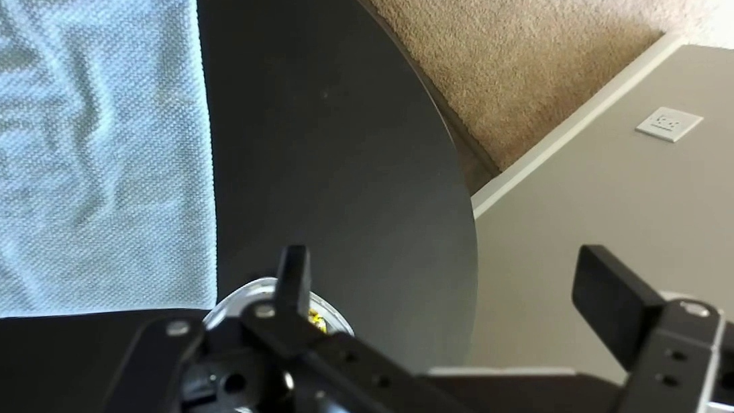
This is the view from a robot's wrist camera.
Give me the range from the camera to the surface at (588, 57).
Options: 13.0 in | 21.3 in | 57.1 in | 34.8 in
57.1 in

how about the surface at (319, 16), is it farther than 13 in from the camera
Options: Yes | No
Yes

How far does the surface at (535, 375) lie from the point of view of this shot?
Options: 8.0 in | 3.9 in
3.9 in

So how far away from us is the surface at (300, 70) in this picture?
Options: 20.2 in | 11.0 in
20.2 in

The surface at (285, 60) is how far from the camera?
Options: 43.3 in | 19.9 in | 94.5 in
19.9 in

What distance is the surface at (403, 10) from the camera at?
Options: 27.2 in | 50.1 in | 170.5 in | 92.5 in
50.1 in

